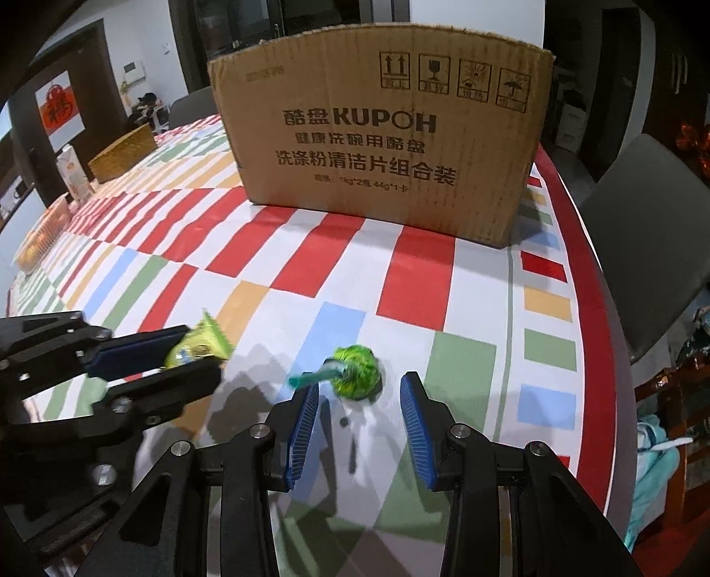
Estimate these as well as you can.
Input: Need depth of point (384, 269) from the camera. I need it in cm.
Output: approximately 18.0 centimetres
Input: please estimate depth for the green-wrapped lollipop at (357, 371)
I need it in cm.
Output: approximately 12.0 centimetres
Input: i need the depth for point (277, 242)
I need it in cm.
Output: approximately 20.5 centimetres
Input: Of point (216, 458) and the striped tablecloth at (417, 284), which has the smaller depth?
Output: point (216, 458)
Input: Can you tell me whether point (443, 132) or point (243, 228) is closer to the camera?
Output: point (443, 132)
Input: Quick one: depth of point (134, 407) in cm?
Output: approximately 6.4 centimetres
